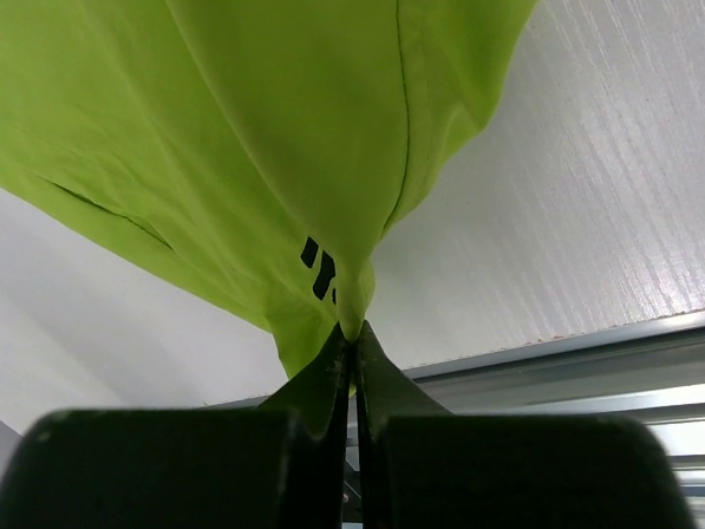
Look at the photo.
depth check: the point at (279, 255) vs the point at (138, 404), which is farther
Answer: the point at (138, 404)
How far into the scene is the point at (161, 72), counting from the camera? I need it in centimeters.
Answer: 14.4 cm
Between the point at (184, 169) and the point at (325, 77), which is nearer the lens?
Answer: the point at (325, 77)
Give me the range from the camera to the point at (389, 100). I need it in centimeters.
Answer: 12.5 cm
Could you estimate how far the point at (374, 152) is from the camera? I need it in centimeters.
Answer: 13.3 cm
